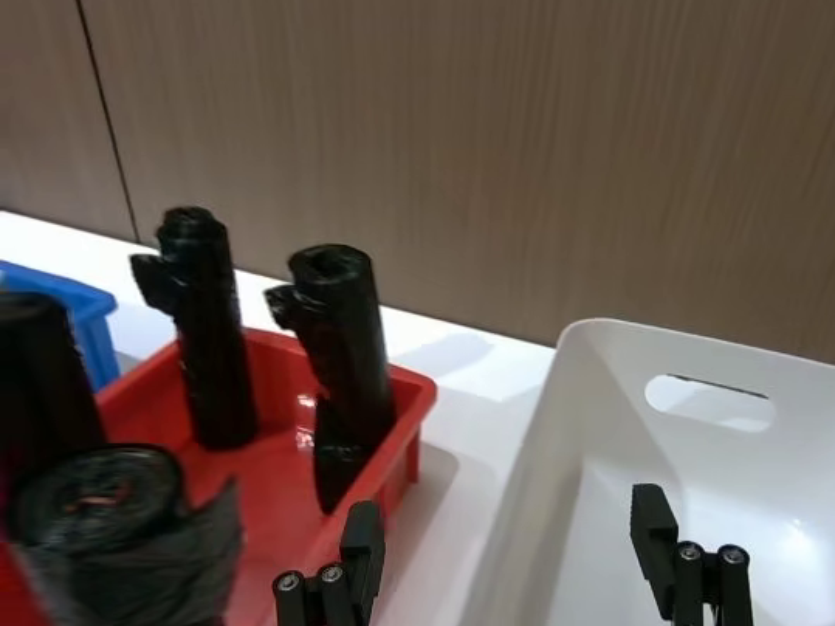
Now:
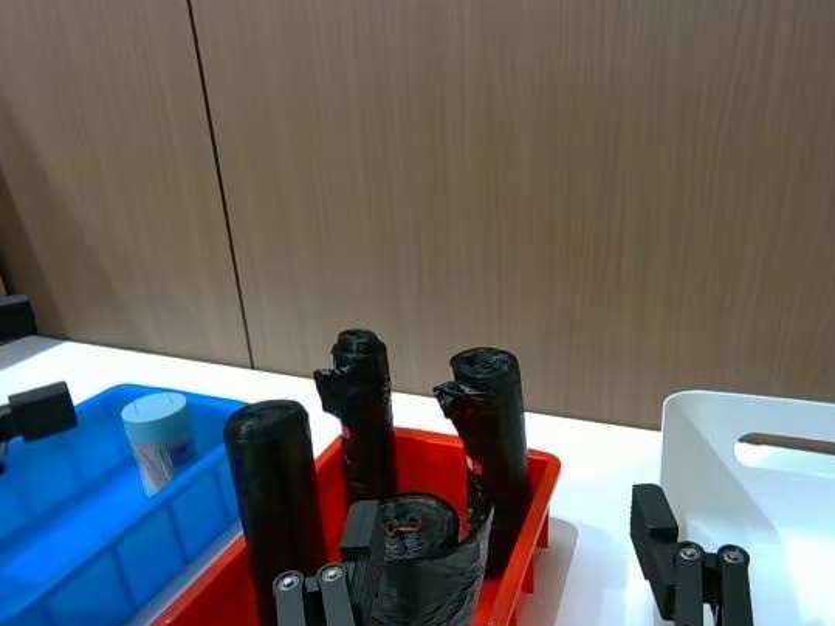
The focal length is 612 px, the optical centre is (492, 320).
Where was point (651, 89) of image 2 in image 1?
out of view
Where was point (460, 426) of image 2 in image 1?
[304, 340]
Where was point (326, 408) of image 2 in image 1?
[151, 303]
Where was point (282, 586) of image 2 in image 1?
on the gripper
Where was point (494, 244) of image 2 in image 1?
[406, 118]
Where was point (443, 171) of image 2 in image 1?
[346, 18]
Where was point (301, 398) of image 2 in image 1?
hidden
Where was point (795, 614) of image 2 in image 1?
hidden
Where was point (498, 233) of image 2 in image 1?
[409, 104]
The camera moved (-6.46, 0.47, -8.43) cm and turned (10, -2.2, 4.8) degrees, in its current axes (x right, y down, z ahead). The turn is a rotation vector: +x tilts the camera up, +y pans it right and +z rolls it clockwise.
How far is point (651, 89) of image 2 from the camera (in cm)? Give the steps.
Same point in image 1: out of view, so can't triangulate
Depth by eye ≈ 51.9 cm
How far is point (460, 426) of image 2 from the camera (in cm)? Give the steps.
Same point in image 1: (304, 340)
Lens distortion: small
Corrected for the turn = (304, 340) rotated by (-10, 2.2, -4.8) degrees = (332, 463)
Parallax in x = 332 - 460 = -128 px
Pixels from centre = 332 - 492 = -160 px
Depth = (focal length * move right - pixels from centre * move ahead) / parallax = (612 * (-6.46) - (-160) * (-8.43)) / (-128) = (-3953.52 - 1348.8) / (-128) = -5302.32 / (-128) = 41.4 cm
